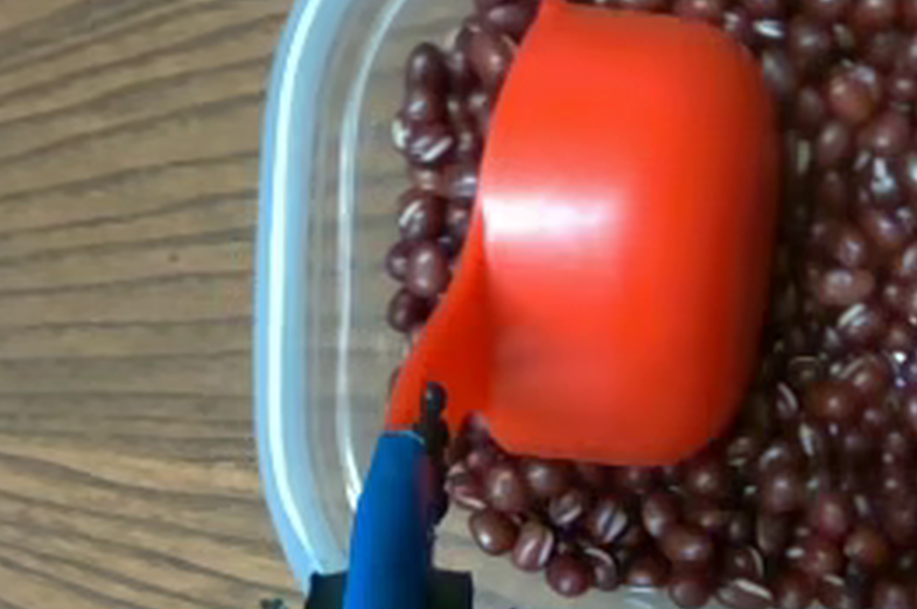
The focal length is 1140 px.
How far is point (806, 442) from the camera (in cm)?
15.2
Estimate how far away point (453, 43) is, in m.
0.159
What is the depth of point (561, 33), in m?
0.143
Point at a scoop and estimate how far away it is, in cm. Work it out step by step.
Location: (586, 337)
Endpoints: (556, 457), (645, 15)
Size in the image = √((645 - 556)² + (457 - 15)²) = 451 px
Physical size ≈ 5.7 cm
Depth = focal length · physical size / size in the image = 1140 · 5.7 / 451 = 14.4 cm
